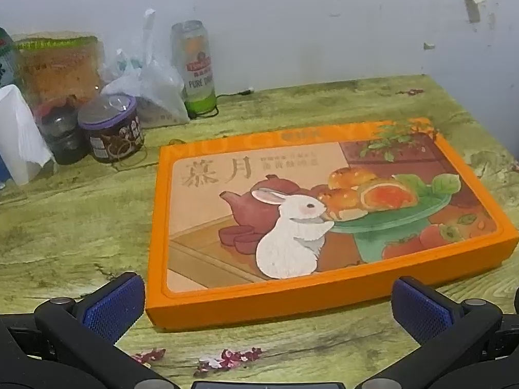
Of the table at [11, 240] and the can at [196, 71], the more distant from the viewpoint is the can.
In reality, the can at [196, 71] is 6 cm wide.
The orange box at [319, 210] sits 41 cm from the camera.
